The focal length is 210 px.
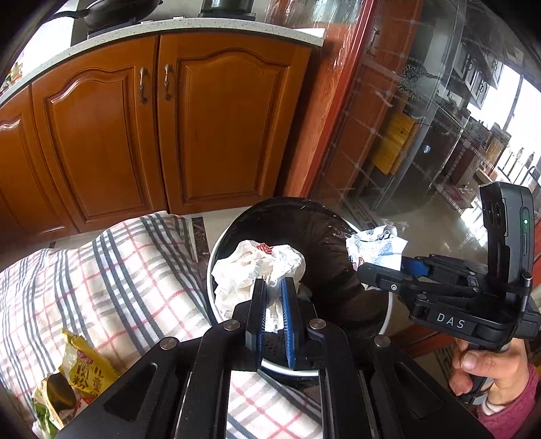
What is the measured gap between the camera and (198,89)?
0.464 metres

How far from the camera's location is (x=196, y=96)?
477mm

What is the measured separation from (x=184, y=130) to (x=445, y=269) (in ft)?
2.250

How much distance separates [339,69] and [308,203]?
508 millimetres

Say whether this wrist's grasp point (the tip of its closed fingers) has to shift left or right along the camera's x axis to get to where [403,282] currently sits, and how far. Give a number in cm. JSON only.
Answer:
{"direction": "right", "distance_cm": 9.2}

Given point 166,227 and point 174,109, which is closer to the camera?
point 166,227

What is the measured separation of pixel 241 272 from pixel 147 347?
11.9cm

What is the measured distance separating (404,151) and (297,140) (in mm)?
444

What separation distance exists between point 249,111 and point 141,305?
0.614m

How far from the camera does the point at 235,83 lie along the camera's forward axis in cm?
48.8

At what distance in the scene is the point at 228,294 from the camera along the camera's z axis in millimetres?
140

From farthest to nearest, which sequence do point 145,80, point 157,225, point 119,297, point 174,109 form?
point 174,109
point 145,80
point 157,225
point 119,297

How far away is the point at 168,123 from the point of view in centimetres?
50.1

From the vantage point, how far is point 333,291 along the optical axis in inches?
11.66

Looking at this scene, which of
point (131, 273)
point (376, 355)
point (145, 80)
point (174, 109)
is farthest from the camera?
point (174, 109)

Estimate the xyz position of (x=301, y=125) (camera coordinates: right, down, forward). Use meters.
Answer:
(0.100, -0.398, 0.713)

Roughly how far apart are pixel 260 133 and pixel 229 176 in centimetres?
20.0

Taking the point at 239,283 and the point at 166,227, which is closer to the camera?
the point at 239,283

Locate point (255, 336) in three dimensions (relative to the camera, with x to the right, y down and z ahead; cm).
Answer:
(-0.7, 4.0, 7.3)

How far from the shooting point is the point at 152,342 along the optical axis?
5.71 inches

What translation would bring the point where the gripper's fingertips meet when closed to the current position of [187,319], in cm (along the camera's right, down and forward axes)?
(-7.6, 4.3, 3.1)

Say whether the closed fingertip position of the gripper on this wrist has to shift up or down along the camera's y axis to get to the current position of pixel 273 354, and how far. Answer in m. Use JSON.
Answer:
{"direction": "down", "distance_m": 0.064}

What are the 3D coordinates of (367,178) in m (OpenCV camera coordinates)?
(0.248, -0.142, 0.511)

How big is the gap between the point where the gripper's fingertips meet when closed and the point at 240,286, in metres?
0.023

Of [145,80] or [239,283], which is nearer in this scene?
[239,283]

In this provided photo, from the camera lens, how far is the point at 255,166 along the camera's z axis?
76.2cm

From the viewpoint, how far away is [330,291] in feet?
0.985
